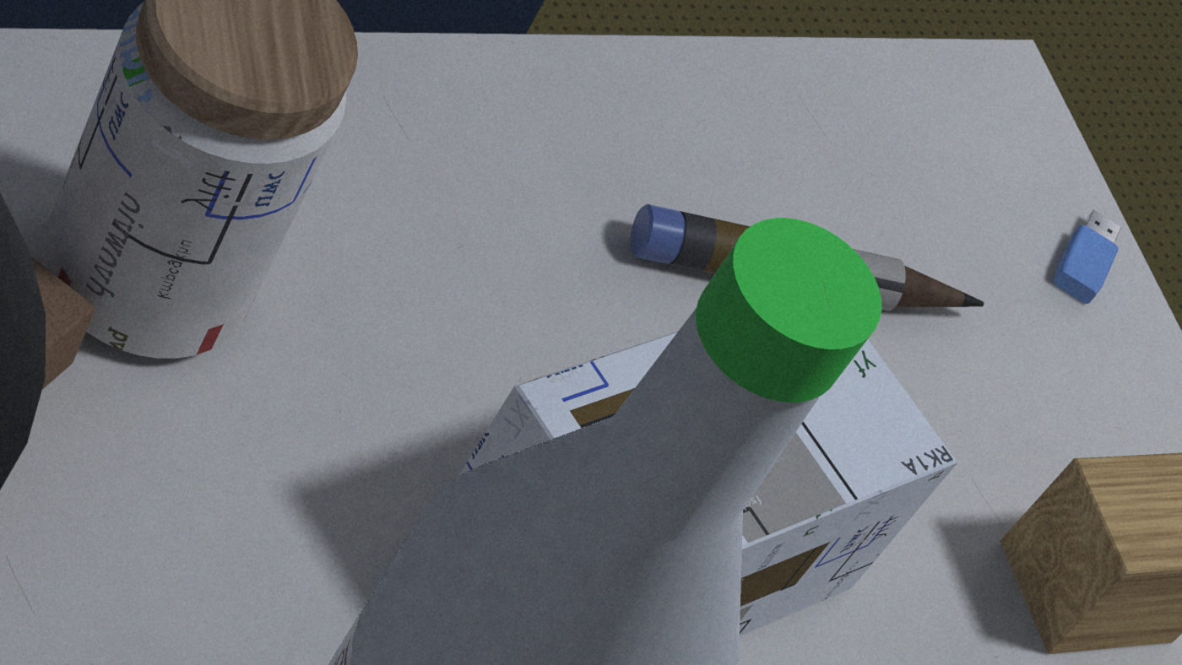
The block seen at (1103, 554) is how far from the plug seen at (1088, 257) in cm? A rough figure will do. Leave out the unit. 17
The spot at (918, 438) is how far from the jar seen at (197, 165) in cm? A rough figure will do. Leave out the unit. 23
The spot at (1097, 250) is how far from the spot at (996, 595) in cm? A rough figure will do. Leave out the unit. 16
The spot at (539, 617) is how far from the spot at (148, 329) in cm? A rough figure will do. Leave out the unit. 28
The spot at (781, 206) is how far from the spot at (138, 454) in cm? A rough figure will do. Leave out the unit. 27
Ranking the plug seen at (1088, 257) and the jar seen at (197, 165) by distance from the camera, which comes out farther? plug
